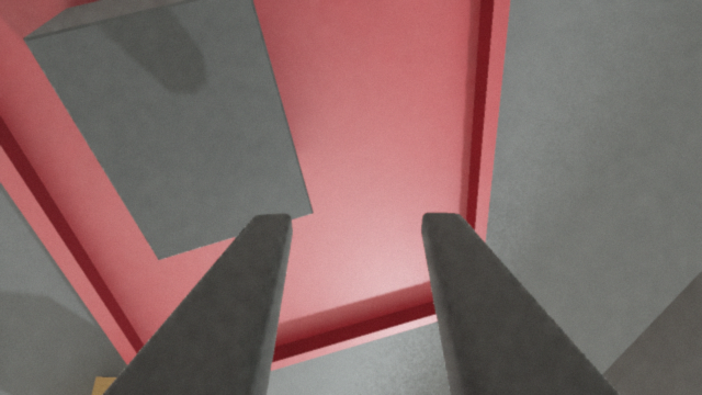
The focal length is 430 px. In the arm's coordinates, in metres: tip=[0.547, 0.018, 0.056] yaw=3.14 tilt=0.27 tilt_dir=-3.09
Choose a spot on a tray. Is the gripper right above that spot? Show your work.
Tray: at (360, 147)
Where the gripper would land: (315, 132)
Offset right in the image ≈ 0.015 m
Offset up in the image ≈ -0.008 m
Image right, in the arm's axes = (cos(yaw), sin(yaw)) = (cos(3.14), sin(3.14)) = (-1.000, 0.002)
Image up, in the arm's axes = (-sin(yaw), cos(yaw)) = (-0.002, -1.000)
Move = offset right * image right + offset up * image up = 0.015 * (-1.000, 0.002) + (-0.008) * (-0.002, -1.000) = (-0.015, 0.008) m
Goal = tip + move = (0.547, 0.018) + (-0.015, 0.008) = (0.532, 0.026) m
Length of the move = sqrt((-0.015)^2 + 0.008^2) = 0.017 m
Lined up (within 0.02 m)? 0.017 < 0.02, so yes
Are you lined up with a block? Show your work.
Block: at (177, 113)
Where the gripper would land: (315, 132)
Offset right in the image ≈ -0.034 m
Offset up in the image ≈ 0.023 m
Image right, in the arm's axes = (cos(yaw), sin(yaw)) = (cos(3.14), sin(3.14)) = (-1.000, 0.002)
Image up, in the arm's axes = (-sin(yaw), cos(yaw)) = (-0.002, -1.000)
Move = offset right * image right + offset up * image up = -0.034 * (-1.000, 0.002) + 0.023 * (-0.002, -1.000) = (0.034, -0.023) m
Goal = tip + move = (0.547, 0.018) + (0.034, -0.023) = (0.581, -0.005) m
Length of the move = sqrt(0.034^2 + (-0.023)^2) = 0.041 m
Lined up (within 0.02 m)? 0.041 >= 0.02, so no
